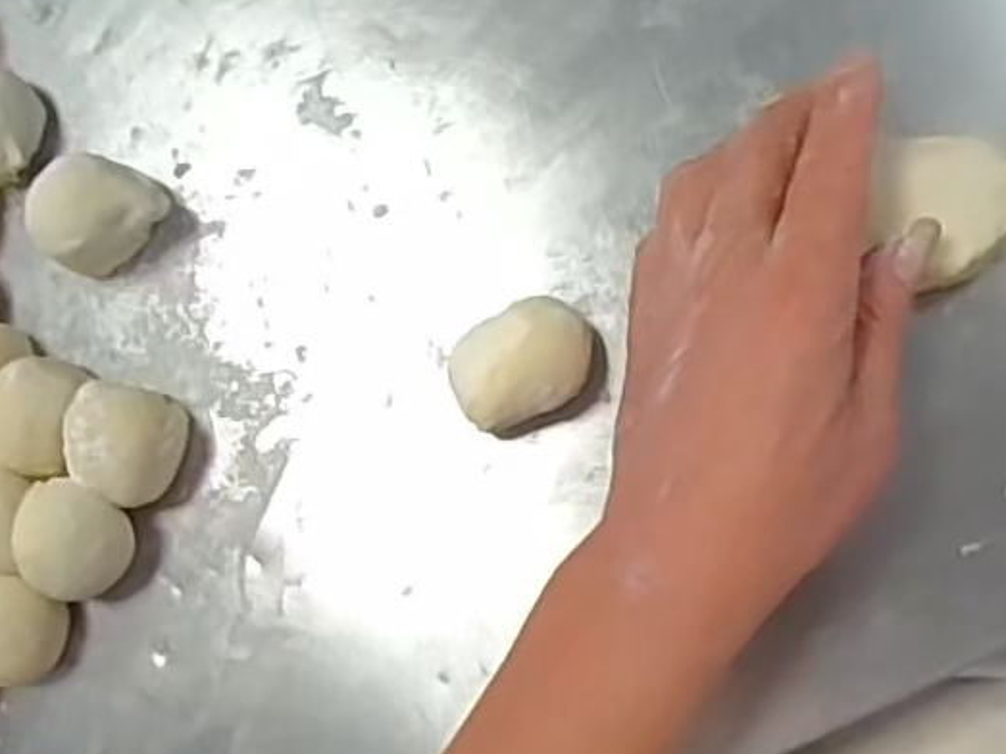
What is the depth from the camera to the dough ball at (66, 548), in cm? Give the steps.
Edge pixels: (65, 477), (65, 603)
Physical size across the view ≈ 4.6 cm
Size in the image = 603 - 477 = 126 px
Focal length ≈ 1110 px
Depth = focal length · physical size / size in the image = 1110 · 4.6 / 126 = 40.5 cm
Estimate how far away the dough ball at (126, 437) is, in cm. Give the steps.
Edge pixels: (126, 384), (127, 510)
Physical size across the view ≈ 4.5 cm
Size in the image = √((127 - 126)² + (510 - 384)²) = 126 px
Depth = focal length · physical size / size in the image = 1110 · 4.5 / 126 = 39.6 cm
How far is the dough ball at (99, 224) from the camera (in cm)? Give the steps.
Edge pixels: (37, 175), (145, 250)
Physical size across the view ≈ 4.7 cm
Size in the image = √((145 - 37)² + (250 - 175)²) = 131 px
Depth = focal length · physical size / size in the image = 1110 · 4.7 / 131 = 39.8 cm
